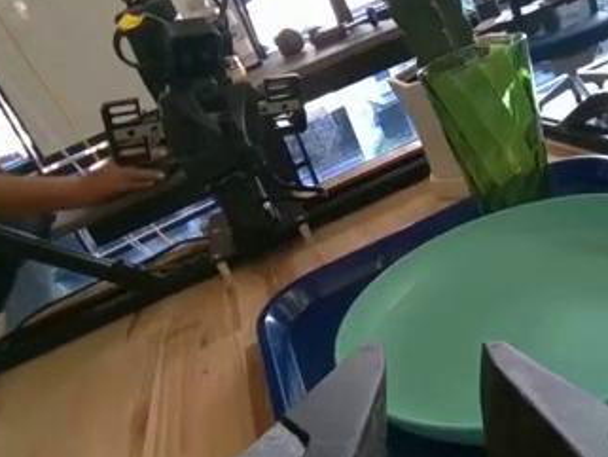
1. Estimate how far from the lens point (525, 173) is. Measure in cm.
Approximately 51.4 centimeters.
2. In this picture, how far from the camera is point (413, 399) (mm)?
Roughly 371 millimeters.
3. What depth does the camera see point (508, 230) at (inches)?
19.1 inches or so.
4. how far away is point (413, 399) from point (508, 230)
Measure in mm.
Approximately 183 millimeters.
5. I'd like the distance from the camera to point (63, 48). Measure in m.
About 3.147 meters from the camera.
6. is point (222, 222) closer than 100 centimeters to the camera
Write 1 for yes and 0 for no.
1
